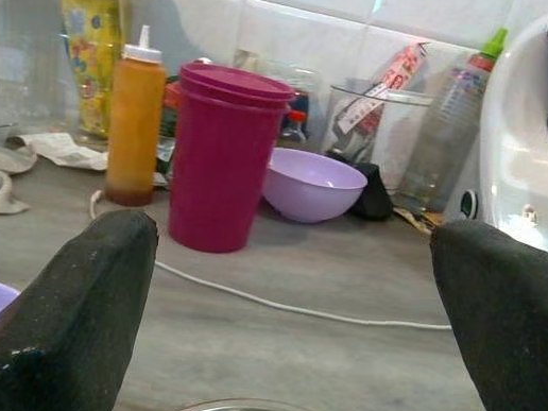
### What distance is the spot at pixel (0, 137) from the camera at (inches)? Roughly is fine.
18 in

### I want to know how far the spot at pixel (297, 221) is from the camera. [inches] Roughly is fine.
20 in

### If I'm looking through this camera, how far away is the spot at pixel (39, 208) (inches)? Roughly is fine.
16 in

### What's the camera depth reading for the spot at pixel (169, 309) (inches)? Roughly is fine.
12 in

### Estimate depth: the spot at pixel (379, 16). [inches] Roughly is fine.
25 in

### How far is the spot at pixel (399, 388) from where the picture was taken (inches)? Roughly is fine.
11 in

